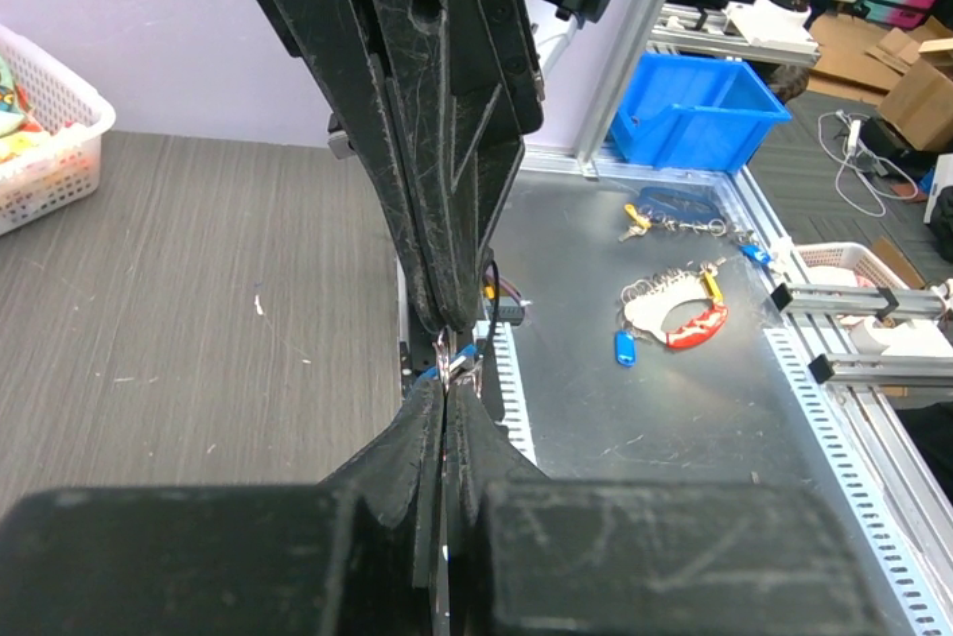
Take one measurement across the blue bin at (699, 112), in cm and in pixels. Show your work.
Actual span ≈ 18.2 cm
Edges: (697, 169), (706, 59)
Span in pixels = √((706 - 697)² + (169 - 59)²) = 110 px
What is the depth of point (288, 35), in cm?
16.6
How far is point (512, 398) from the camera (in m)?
0.61
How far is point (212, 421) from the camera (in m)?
0.54
